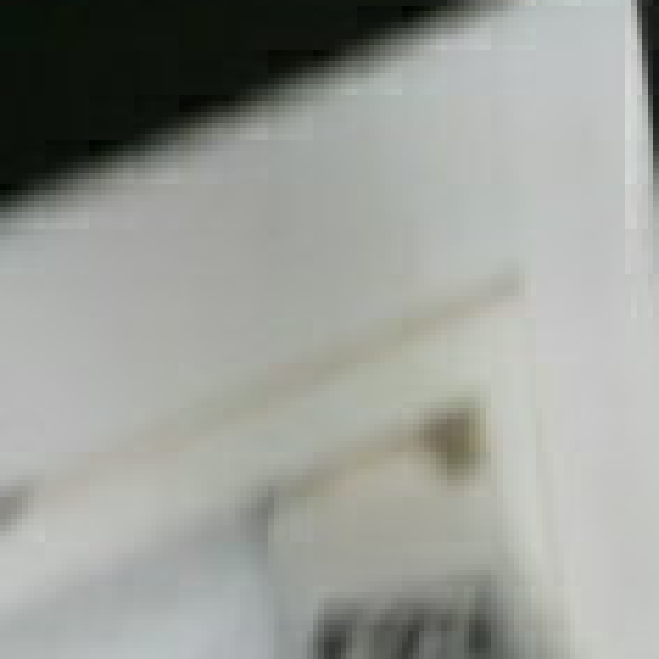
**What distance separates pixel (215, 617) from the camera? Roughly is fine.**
151 mm

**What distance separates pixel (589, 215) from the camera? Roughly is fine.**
118 mm

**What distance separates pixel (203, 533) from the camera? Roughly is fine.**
149 mm

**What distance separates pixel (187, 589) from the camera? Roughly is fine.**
150 mm

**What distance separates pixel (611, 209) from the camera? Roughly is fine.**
118 mm

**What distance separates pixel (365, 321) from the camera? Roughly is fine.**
118 mm

